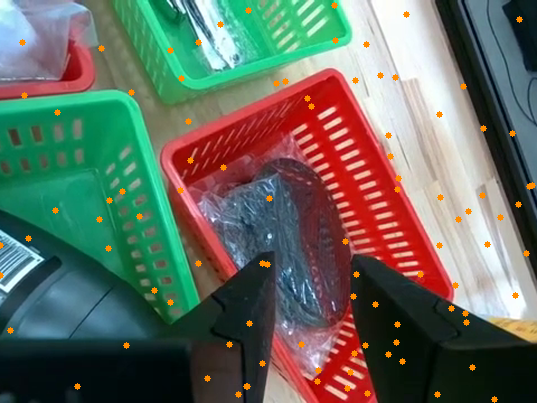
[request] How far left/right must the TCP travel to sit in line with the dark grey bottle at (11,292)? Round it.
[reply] left: 10cm
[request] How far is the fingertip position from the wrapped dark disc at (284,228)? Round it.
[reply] 7cm
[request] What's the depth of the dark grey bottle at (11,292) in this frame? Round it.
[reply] 13cm
